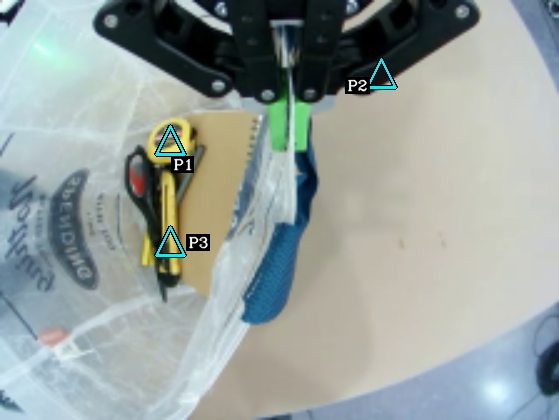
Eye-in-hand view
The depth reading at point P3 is 35.9 cm.
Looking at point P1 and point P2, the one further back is point P1.
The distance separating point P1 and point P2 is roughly 31.1 cm.
